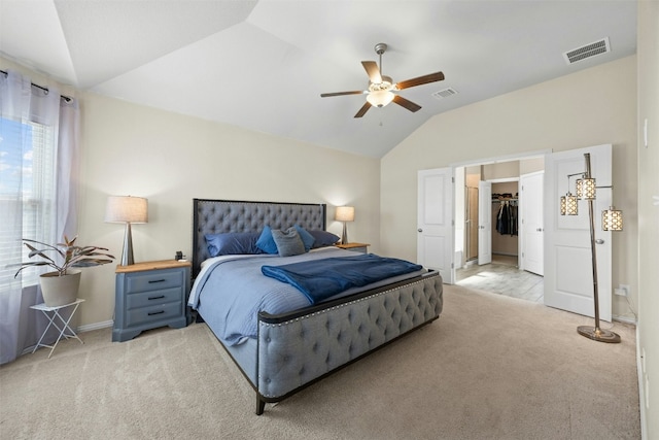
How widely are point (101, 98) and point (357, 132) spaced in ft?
11.8

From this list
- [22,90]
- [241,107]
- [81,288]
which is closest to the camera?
[22,90]

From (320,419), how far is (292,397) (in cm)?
29

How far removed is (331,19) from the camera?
2482 mm

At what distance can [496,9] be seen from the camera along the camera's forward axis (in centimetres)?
239

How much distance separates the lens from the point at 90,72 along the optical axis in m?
2.51

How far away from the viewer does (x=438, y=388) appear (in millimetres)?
1876

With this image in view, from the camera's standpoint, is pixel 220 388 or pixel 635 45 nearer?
pixel 220 388

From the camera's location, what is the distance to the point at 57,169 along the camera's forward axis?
2.51 meters

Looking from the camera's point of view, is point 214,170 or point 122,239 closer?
point 122,239

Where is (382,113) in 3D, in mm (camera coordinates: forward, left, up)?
(4434, -917, 1833)

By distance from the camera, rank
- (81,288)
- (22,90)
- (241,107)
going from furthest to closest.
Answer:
(241,107), (81,288), (22,90)

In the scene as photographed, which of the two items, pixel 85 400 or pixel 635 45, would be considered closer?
pixel 85 400

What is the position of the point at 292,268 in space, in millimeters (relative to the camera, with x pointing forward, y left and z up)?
(2500, 356, -472)

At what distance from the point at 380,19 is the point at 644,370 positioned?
11.0 ft

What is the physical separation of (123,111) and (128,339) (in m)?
2.52

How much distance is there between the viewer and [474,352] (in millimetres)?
2357

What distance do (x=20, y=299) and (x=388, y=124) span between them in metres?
5.15

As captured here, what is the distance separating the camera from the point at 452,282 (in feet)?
15.5

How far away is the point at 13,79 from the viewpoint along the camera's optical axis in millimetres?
2145

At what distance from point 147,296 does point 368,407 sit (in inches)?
95.7

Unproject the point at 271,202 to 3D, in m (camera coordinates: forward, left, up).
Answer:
(4.16, 0.94, 0.28)

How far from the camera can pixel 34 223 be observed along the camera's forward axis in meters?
2.40
